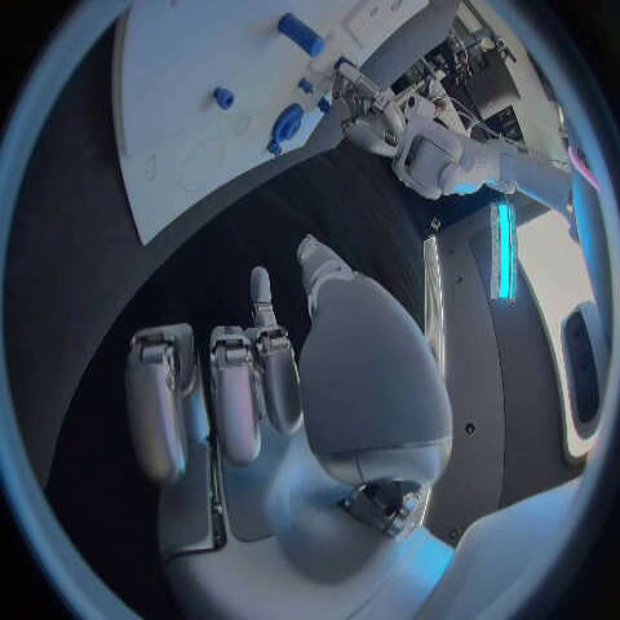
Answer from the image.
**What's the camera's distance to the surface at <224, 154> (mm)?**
170 millimeters from the camera.

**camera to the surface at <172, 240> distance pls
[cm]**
About 21.2 centimeters from the camera.

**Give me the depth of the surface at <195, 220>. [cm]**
Around 23.9 centimeters.

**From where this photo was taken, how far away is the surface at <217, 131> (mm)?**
130 millimeters from the camera.

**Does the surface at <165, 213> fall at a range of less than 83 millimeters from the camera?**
No.

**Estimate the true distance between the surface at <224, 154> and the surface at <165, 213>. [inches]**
My estimate is 3.6 inches.

